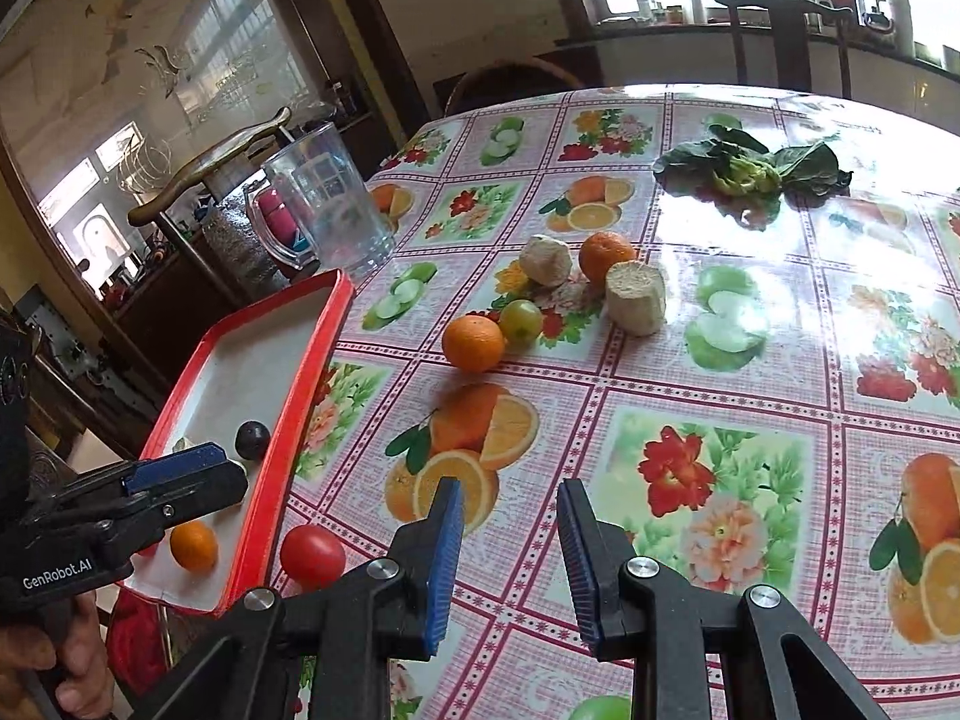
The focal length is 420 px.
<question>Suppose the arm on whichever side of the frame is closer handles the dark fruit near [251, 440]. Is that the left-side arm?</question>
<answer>yes</answer>
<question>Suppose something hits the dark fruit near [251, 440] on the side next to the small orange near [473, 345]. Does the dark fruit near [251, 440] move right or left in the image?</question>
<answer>left</answer>
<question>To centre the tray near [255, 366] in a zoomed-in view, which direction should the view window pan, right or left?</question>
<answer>left</answer>
